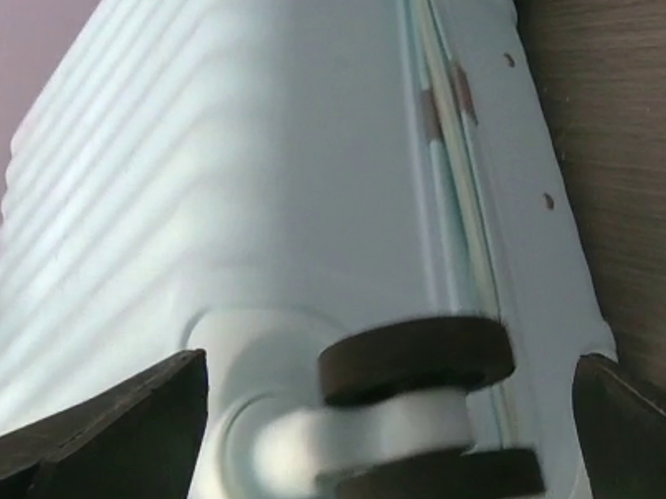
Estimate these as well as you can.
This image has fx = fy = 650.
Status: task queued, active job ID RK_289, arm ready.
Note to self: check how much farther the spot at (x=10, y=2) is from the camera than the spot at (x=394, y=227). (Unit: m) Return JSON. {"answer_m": 0.505}
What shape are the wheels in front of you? Round, like thick discs.
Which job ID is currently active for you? The active job ID is RK_289.
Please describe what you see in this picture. A pale, ridged hard-shell suitcase with dark wheels lies on a brown wood-grain surface, with the dark tips of my gripper at the lower edges.
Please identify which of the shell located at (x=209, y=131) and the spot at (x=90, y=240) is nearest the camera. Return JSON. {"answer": "shell located at (x=209, y=131)"}
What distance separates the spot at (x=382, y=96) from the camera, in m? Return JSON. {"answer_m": 0.282}
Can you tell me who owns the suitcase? No, the photo can't show that.
